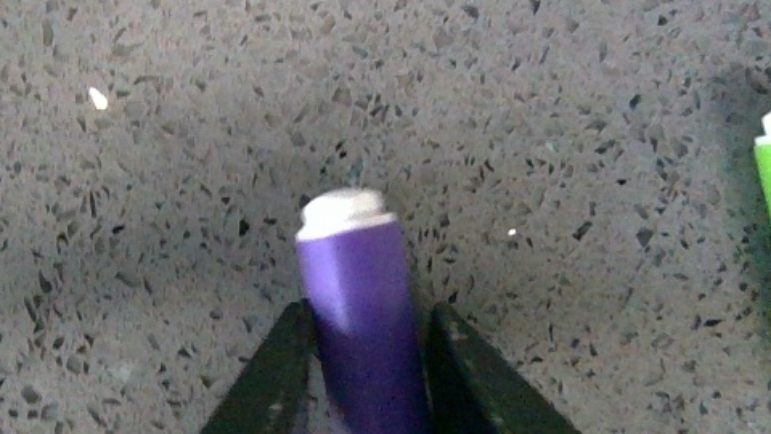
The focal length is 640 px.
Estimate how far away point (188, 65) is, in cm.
10.8
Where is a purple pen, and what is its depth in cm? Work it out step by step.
Pixel: (352, 253)
Opposite edges: (328, 393), (421, 376)
Span in pixels = √((421 − 328)² + (393 − 376)²) = 95 px
Physical span ≈ 1.4 cm
Distance from the camera = focal length × physical span ÷ span in pixels = 640 × 1.4 ÷ 95 = 9.4 cm
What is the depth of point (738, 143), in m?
0.110
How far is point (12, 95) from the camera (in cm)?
10.6
